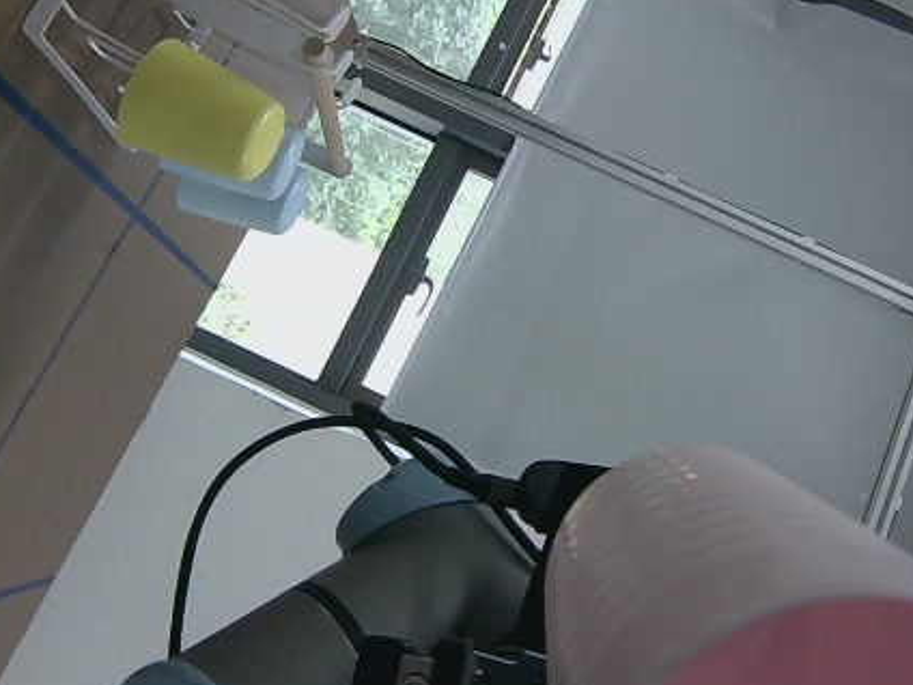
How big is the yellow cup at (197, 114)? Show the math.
Actual size ≈ 9.8 cm
Edges: (129, 80), (275, 153)
Apparent size = √((275 - 129)² + (153 - 80)²) = 163 px
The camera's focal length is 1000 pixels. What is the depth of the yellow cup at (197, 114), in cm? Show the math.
Distance from the camera = focal length × actual size / apparent size = 1000 × 9.8 / 163 = 60.1 cm
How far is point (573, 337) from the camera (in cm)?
259.3
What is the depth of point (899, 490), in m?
1.30
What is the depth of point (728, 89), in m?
2.82
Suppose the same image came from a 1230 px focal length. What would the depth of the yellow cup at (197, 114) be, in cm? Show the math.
Distance from the camera = focal length × actual size / apparent size = 1230 × 9.8 / 163 = 74.0 cm
